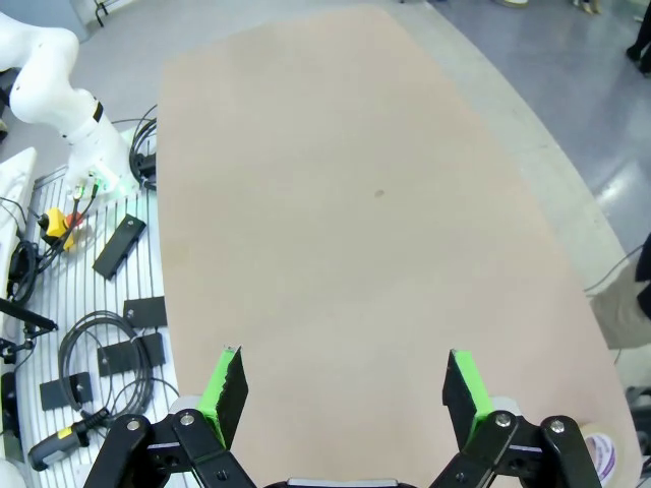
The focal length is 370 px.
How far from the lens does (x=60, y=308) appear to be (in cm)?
68.0

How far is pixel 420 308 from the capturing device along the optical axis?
477 millimetres

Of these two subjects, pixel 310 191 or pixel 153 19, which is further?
pixel 153 19

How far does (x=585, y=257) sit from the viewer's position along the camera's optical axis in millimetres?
1410

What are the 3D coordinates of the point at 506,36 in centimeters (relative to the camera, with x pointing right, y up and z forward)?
(131.1, 159.0, 213.7)

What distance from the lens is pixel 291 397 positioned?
44.1 cm

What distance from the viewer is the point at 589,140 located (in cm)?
169.0

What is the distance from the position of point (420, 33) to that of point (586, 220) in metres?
1.623

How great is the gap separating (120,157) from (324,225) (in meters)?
0.577

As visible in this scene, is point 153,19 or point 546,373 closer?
point 546,373

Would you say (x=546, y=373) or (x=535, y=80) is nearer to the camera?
(x=546, y=373)

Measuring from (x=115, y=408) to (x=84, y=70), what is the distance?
3076 millimetres

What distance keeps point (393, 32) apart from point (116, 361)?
930 millimetres

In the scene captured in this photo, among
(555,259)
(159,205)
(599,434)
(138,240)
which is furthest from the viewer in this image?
(138,240)

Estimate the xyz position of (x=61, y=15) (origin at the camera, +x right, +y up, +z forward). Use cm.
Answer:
(-258.1, 232.2, 234.9)

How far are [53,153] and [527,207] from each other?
8.455 feet

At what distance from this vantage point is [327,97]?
2.172 ft

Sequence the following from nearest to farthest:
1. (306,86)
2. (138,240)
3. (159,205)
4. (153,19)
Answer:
(159,205) < (306,86) < (138,240) < (153,19)

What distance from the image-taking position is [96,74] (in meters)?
2.316

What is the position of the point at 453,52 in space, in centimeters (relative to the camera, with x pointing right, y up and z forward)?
(81.8, 130.0, 204.0)

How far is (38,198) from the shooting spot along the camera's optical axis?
0.828 meters

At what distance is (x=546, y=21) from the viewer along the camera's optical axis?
2260 millimetres

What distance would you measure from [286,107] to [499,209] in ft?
1.389
